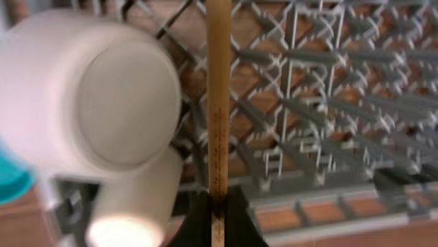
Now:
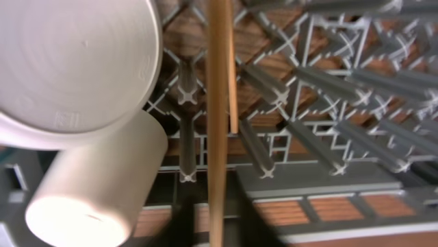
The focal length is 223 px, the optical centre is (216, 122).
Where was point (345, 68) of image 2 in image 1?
[321, 95]
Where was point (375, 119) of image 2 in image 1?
[351, 136]
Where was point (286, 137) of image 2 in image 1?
[279, 155]
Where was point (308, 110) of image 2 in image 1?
[295, 131]
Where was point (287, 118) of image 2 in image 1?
[278, 139]
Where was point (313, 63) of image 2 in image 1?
[295, 94]
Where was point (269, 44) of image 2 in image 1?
[259, 82]
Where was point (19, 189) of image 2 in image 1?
[73, 212]
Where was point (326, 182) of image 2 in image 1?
[315, 190]
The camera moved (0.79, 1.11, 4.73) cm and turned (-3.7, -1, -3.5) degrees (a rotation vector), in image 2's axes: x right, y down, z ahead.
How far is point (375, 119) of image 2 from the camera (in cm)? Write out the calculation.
In image 1: (351, 136)
Lens distortion: small
Without the rotation = (351, 136) rotated by (3.7, 1, 3.5) degrees = (355, 130)
Shift in x = 355 - 375 = -20 px
Pixels from centre = 355 - 216 = 139 px
Depth = (focal length * move right - pixels from centre * move ahead) / shift = (223 * 0.79 - 139 * 4.73) / (-20) = (176.17 - 657.47) / (-20) = -481.3 / (-20) = 24.1 cm
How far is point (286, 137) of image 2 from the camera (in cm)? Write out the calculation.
In image 1: (279, 155)
Lens distortion: small
Without the rotation = (279, 155) rotated by (3.7, 1, 3.5) degrees = (281, 144)
Shift in y = 144 - 137 = 7 px, too small to triangulate
Estimated depth ~ 23.3 cm
